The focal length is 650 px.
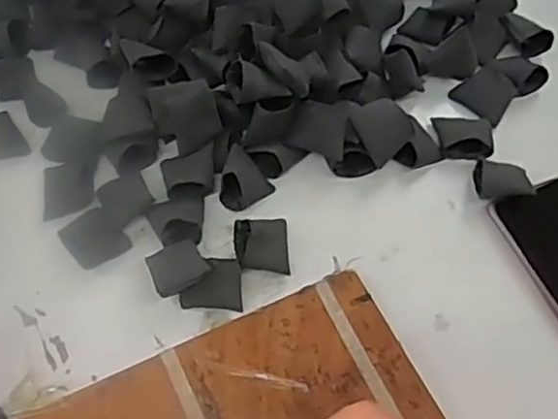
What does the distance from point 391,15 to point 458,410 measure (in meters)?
0.31

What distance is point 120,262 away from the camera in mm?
438

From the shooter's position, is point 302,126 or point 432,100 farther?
point 432,100

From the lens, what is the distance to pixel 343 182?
0.49m

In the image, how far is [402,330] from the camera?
448mm

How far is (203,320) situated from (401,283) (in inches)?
5.43

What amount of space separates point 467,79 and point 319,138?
0.15m

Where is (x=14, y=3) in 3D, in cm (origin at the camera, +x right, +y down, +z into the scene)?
(-22.9, -17.8, 52.4)

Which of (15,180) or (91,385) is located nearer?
(91,385)

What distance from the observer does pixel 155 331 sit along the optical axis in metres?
0.42

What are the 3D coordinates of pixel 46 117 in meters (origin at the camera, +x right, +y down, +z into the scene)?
(-0.182, -0.071, 0.482)

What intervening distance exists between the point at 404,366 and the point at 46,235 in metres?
0.25

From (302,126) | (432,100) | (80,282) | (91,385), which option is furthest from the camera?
(432,100)

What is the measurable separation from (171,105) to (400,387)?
235mm

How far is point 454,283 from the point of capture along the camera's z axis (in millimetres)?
464

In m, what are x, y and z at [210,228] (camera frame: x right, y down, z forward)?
(-0.049, 0.013, 0.460)

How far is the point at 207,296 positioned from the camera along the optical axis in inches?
16.28

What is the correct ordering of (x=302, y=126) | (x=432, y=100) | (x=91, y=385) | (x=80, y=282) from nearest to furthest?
1. (x=91, y=385)
2. (x=80, y=282)
3. (x=302, y=126)
4. (x=432, y=100)

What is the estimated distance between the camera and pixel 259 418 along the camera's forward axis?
1.290 ft

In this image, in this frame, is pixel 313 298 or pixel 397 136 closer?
pixel 313 298

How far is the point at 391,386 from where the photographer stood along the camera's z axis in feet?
1.36

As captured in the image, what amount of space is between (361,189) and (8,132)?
0.27 metres

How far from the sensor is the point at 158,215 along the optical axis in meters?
0.45
